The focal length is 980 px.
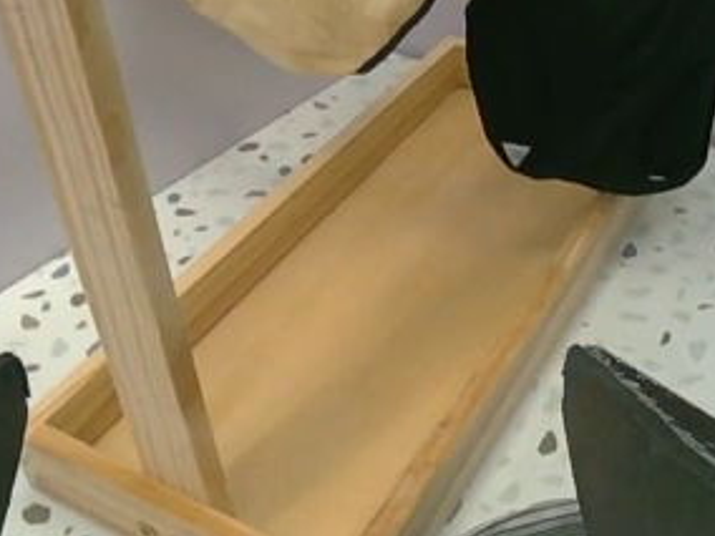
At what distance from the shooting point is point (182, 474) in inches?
20.55

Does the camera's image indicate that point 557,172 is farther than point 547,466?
Yes

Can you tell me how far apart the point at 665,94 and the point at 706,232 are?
16.0 cm

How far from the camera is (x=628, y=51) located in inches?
24.81

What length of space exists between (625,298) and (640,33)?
19.0 cm

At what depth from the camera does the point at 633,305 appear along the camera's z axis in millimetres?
697

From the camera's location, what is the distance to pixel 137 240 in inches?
16.62

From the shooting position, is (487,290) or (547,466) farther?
(487,290)

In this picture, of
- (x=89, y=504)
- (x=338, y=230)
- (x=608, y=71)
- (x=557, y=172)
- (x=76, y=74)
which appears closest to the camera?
(x=76, y=74)

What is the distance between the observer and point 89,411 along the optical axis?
620 millimetres

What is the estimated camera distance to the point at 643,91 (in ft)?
2.097

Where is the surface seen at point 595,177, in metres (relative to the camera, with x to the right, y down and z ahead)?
(0.166, -0.064, 0.683)

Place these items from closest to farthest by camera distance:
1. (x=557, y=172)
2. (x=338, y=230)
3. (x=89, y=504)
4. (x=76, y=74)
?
(x=76, y=74)
(x=89, y=504)
(x=557, y=172)
(x=338, y=230)

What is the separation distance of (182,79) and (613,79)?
1.227ft

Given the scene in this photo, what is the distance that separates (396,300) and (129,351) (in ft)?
0.913

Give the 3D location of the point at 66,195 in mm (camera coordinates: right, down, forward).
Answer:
(-126, -32, 422)

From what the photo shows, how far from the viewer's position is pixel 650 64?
62.8cm

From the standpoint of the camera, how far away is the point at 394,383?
2.135 ft

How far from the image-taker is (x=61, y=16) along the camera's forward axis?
355 millimetres

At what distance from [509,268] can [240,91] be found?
1.039 feet

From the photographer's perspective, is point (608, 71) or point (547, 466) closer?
point (547, 466)

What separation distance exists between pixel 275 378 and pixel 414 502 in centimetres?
17.0

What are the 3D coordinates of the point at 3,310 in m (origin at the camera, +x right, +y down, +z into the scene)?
(-0.269, 0.032, 0.747)
